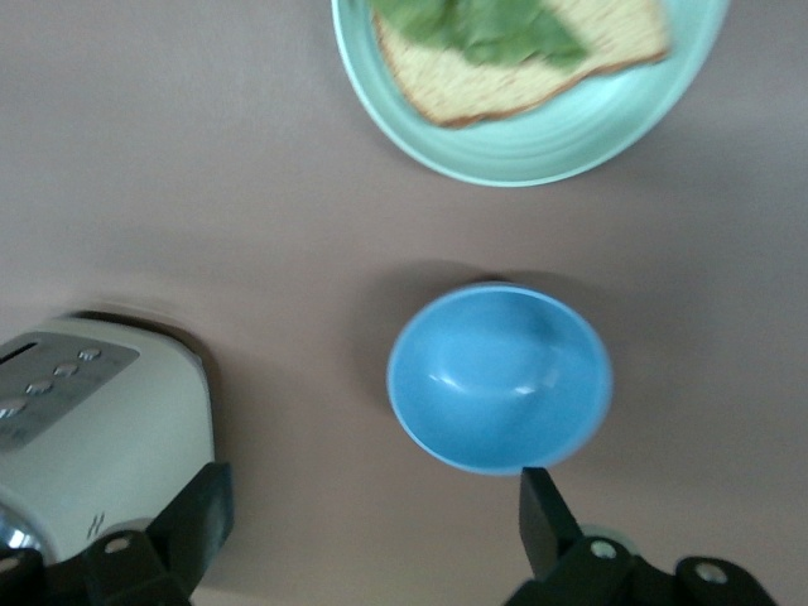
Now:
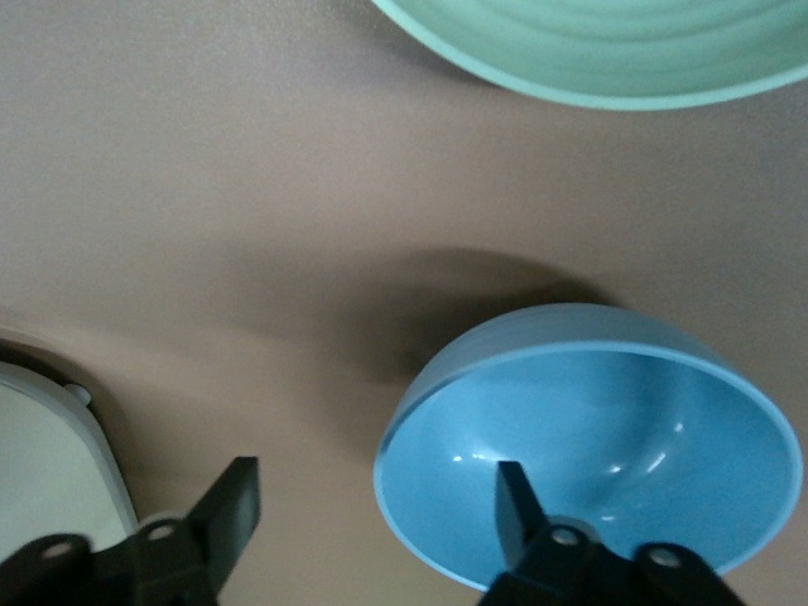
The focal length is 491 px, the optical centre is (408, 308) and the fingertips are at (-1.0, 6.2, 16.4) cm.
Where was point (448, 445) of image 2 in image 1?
[428, 366]
